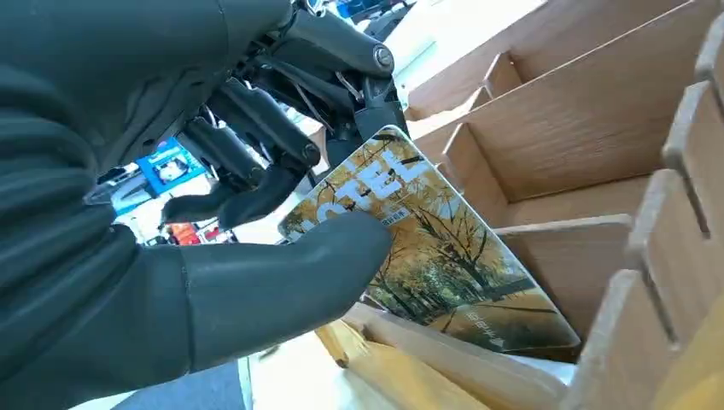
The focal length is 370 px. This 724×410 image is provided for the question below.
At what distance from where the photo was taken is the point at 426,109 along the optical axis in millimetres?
237

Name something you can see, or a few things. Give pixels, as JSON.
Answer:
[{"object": "card", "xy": [427, 248]}]
